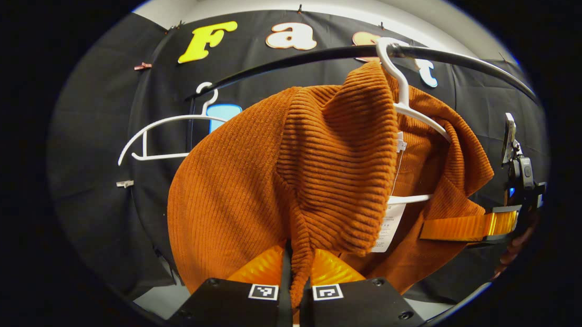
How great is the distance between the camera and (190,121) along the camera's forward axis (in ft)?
1.348

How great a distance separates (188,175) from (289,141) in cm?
7.3

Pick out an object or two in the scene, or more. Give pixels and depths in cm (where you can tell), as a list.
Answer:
- spare hanger (160,134)
- white hanger (404,103)
- black rail (465,61)
- orange sweater (254,182): 10.8 cm

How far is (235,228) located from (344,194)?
0.262 ft

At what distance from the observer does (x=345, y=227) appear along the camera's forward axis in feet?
0.308

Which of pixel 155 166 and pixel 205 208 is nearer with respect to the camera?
pixel 205 208

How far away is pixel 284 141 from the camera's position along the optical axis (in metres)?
0.106

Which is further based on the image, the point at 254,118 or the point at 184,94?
the point at 184,94

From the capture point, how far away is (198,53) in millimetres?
592

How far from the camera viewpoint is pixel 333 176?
0.329 ft

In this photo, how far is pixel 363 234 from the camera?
0.277 feet

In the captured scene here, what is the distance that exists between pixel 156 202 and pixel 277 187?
3.009ft

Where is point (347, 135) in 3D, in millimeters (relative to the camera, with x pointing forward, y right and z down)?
(101, 36, -20)

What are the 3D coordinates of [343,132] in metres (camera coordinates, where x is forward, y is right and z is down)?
(0.103, 0.033, -0.023)

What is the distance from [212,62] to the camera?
2.010ft

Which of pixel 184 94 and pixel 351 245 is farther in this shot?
pixel 184 94

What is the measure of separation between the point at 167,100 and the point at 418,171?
0.947 m

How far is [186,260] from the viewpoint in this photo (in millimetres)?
93
